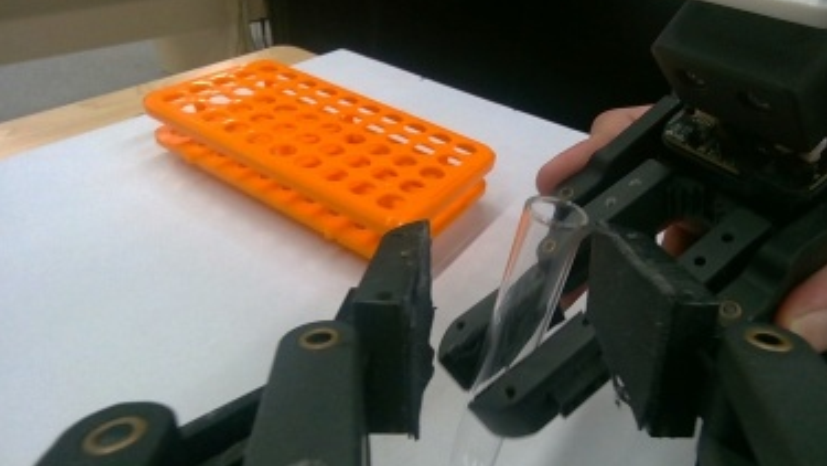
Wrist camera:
1. What's the overall length of the orange rack?
24.5 cm
2. Give me the depth of the test tube.
11.2 cm
3. how far the test tube at (543, 281) from the orange rack at (351, 164)
24.2 cm
4. Estimate how far from the lens the orange rack is.
32.4 cm
